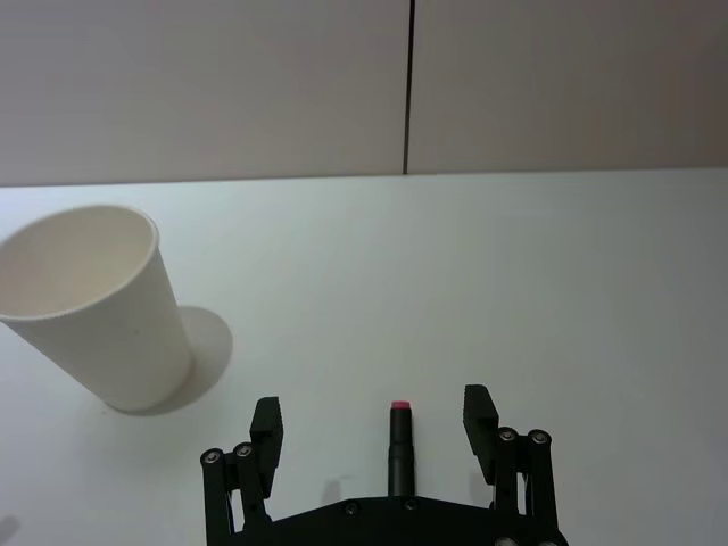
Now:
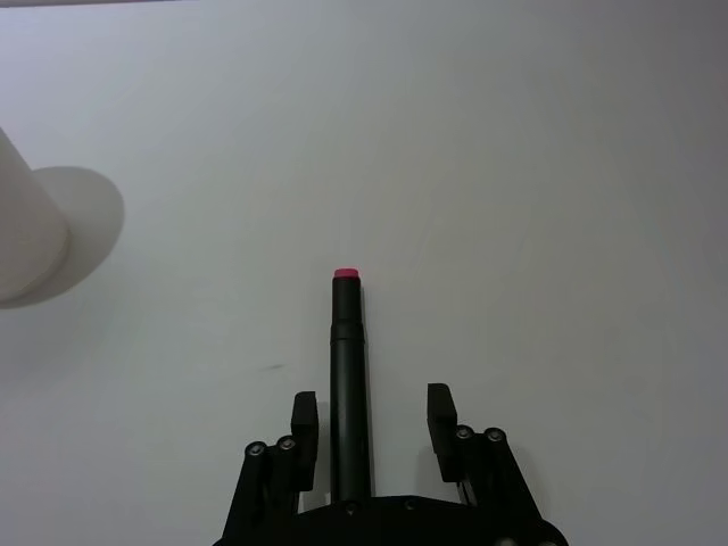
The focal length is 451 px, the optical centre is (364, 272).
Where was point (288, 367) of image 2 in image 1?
[354, 484]
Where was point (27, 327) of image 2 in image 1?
[156, 434]
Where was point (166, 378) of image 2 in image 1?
hidden
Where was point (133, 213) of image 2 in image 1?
[239, 348]
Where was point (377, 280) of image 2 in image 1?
[425, 416]
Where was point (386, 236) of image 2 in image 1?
[433, 379]
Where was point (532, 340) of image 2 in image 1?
hidden
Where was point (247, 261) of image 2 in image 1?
[324, 393]
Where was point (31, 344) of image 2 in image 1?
[158, 448]
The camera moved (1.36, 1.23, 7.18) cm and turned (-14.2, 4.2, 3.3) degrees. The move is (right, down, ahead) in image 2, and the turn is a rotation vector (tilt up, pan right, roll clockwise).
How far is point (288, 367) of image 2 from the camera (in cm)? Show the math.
In image 1: (354, 484)
Lens distortion: small
Corrected for the turn = (354, 484) rotated by (14.2, -4.2, -3.3) degrees = (331, 361)
Disparity in x = 331 - 288 = 43 px
Pixels from centre = 331 - 364 = -33 px
Depth = (focal length × move right - pixels from centre × move ahead) / disparity = (451 × 1.36 - (-33) × 7.18) / 43 = (613.36 - (-236.94)) / 43 = 850.3 / 43 = 19.8 cm
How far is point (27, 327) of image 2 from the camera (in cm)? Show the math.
In image 1: (156, 434)
Lens distortion: small
Corrected for the turn = (156, 434) rotated by (14.2, -4.2, -3.3) degrees = (135, 331)
Disparity in x = 135 - 27 = 108 px
Pixels from centre = 135 - 364 = -229 px
Depth = (focal length × move right - pixels from centre × move ahead) / disparity = (451 × 1.36 - (-229) × 7.18) / 108 = (613.36 - (-1644.22)) / 108 = 2257.58 / 108 = 20.9 cm
